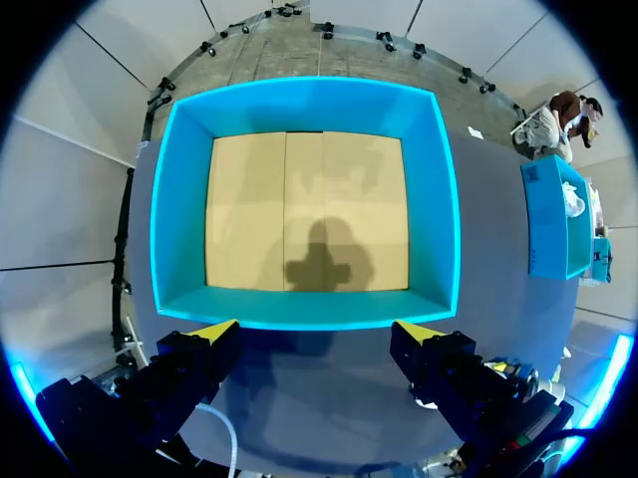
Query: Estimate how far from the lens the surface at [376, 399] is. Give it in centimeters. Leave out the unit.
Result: 34.5
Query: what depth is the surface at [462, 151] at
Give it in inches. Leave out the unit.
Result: 13.6
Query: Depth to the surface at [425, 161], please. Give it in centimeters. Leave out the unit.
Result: 26.4
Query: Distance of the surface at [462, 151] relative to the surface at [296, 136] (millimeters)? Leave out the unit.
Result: 351
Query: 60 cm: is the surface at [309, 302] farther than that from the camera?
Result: No
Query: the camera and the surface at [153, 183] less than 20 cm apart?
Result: No
